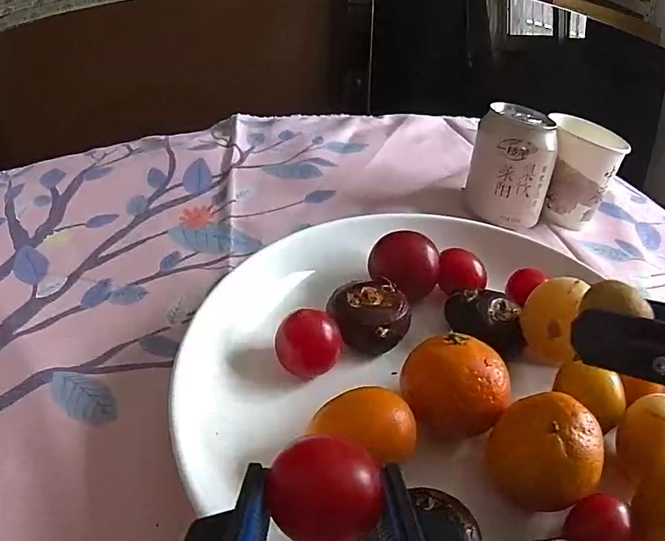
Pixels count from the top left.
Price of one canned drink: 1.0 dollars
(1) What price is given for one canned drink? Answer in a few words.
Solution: 1.0 dollars
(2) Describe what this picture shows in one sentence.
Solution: A gripper holds a round red fruit over a white plate of assorted red, orange and dark brown produce, on a table with a pink patterned cloth where a can and a cup also stand.
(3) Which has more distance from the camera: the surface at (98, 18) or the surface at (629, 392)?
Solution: The surface at (98, 18)
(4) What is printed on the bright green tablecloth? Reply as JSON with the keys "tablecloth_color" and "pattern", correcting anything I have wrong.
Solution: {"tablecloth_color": "pink, not bright green", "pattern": "branches with blue leaves"}
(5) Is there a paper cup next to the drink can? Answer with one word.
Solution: Yes
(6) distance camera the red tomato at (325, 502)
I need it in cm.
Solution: Approx. 10.0 cm
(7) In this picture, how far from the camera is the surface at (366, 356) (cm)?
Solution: Approx. 23.0 cm
